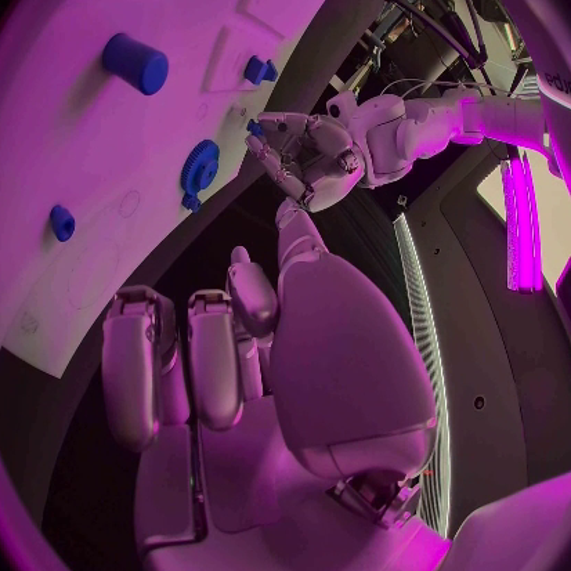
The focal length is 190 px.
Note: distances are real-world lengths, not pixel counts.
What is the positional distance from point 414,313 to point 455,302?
0.46 meters

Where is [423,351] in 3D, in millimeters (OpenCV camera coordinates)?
(1286, 501, 1409)

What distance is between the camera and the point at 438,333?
1352mm

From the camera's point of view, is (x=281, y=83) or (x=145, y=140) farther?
(x=281, y=83)

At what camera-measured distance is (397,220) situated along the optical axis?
254.6 centimetres

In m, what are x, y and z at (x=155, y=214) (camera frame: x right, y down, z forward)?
(-0.150, -0.065, 0.179)

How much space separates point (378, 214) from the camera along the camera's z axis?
2.27 metres

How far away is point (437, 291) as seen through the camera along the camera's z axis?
1.55 m

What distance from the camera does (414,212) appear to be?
2.35 m

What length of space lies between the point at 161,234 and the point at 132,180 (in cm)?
10.6

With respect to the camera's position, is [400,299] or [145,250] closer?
[145,250]

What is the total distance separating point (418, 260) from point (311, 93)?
7.170 feet

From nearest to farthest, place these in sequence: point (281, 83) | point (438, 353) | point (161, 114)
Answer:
point (161, 114)
point (281, 83)
point (438, 353)

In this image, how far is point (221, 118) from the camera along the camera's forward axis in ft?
0.61

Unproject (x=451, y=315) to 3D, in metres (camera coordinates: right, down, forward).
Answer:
(1.534, 0.230, 1.304)

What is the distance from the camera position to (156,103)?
0.09 m

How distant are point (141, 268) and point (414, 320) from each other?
213.9 centimetres

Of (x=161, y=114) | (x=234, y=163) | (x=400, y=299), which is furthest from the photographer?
(x=400, y=299)

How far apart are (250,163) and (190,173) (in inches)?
10.99

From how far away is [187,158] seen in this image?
0.576ft

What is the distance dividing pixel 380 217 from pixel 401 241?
0.43 meters

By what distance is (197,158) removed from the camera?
0.18 metres

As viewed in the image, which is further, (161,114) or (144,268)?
(144,268)
